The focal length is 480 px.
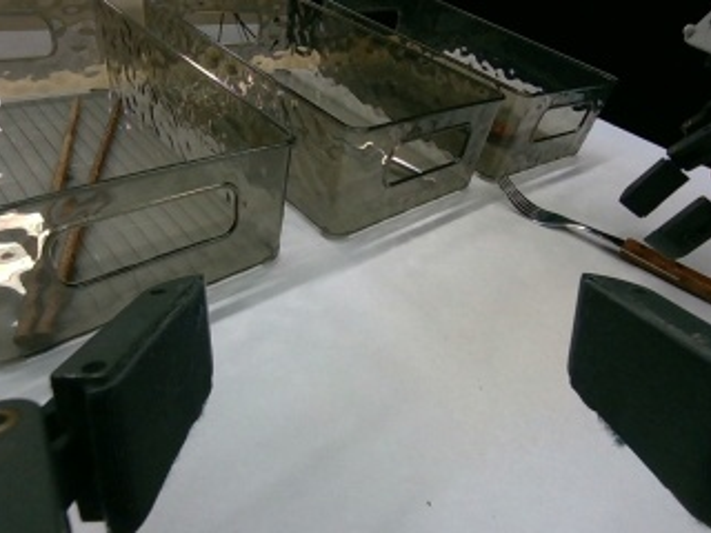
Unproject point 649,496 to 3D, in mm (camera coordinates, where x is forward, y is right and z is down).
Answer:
(207, 127, 99)

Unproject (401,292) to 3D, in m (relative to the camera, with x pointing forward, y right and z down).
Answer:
(0.281, 0.026, 0.015)

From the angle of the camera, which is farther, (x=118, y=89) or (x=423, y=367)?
(x=118, y=89)

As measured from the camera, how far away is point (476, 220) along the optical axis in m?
0.357

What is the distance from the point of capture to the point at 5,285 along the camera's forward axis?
0.178 meters

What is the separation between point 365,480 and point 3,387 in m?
0.151

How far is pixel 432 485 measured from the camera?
0.635ft

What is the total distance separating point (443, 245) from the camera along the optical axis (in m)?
0.325

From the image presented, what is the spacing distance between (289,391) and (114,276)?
9.2cm

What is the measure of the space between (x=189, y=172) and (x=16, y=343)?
0.100 metres

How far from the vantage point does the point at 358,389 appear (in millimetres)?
223

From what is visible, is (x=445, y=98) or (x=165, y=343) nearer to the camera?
(x=165, y=343)

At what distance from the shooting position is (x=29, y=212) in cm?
16.9

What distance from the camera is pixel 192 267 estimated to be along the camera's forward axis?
0.237 metres

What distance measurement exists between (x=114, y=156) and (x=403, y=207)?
20.3 cm

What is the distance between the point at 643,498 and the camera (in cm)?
20.5

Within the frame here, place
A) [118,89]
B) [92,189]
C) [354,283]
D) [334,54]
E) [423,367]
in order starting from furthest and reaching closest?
[334,54], [118,89], [354,283], [423,367], [92,189]

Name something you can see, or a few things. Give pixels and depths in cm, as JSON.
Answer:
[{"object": "fork", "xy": [661, 265], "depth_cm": 33.5}]
